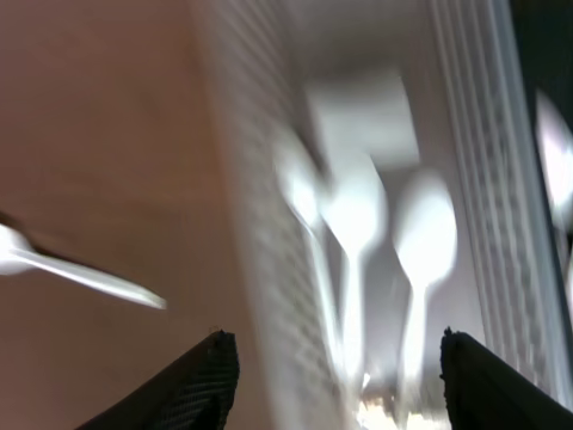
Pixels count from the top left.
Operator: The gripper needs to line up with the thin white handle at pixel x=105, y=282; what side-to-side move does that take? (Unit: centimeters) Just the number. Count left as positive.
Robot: 17.2
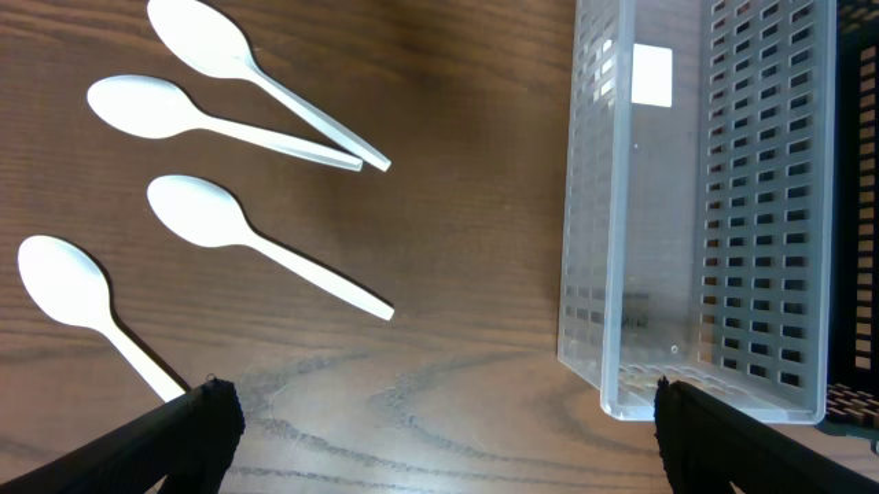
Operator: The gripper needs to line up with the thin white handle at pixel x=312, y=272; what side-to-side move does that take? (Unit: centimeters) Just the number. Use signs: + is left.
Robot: 8.3
